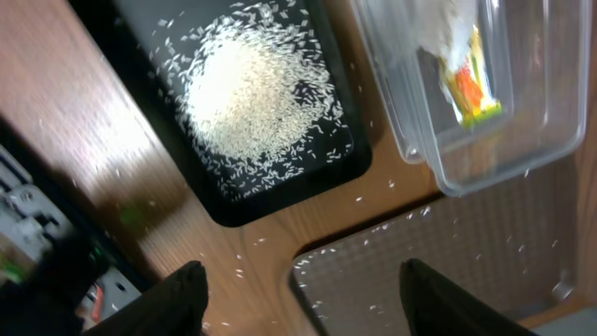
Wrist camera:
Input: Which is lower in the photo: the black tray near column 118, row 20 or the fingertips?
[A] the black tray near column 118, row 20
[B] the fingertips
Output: B
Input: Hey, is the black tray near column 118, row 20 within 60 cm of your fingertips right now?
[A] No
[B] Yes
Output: B
